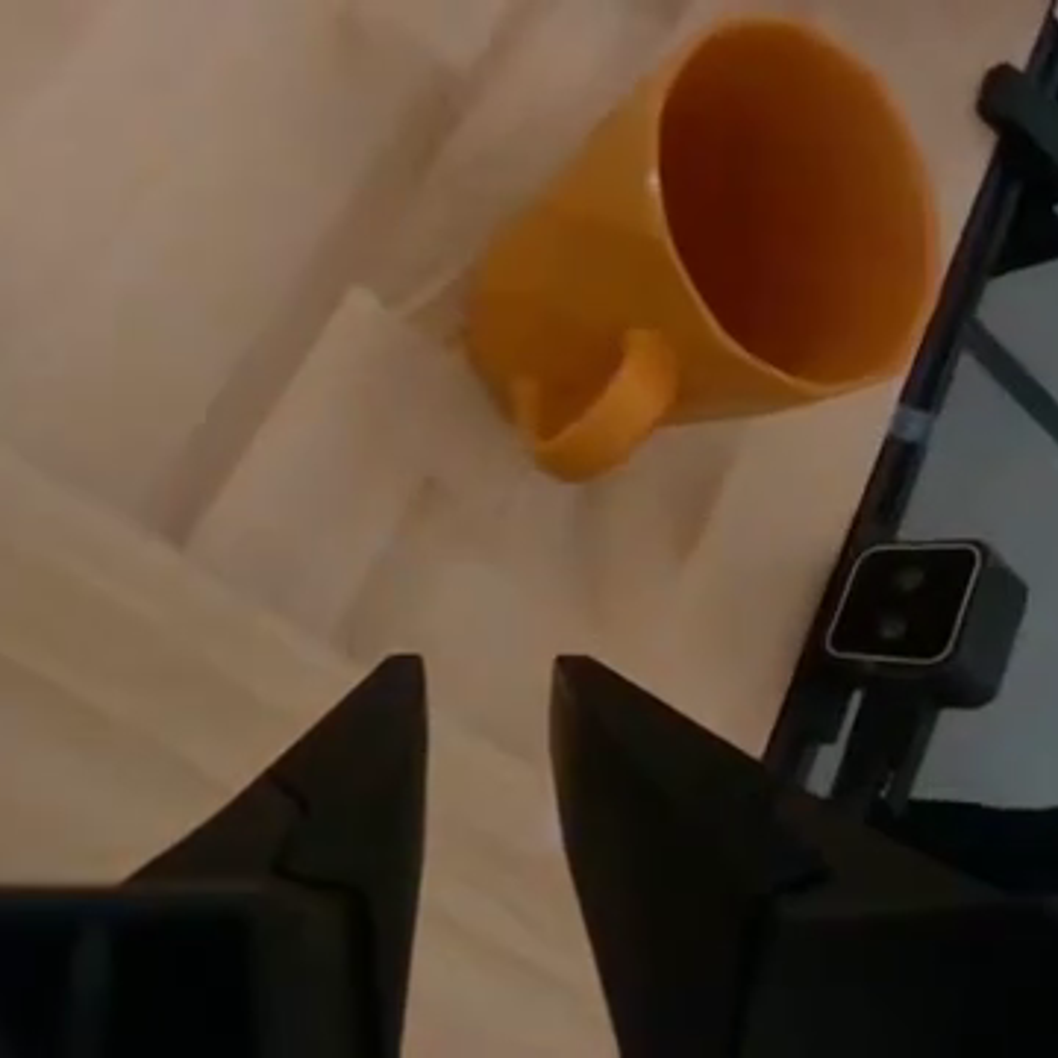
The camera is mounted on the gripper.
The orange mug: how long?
About 12.0 cm.

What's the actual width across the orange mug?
About 7.6 cm.

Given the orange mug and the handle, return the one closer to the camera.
The handle.

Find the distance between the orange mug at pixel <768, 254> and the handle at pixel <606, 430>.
About 9.6 cm.

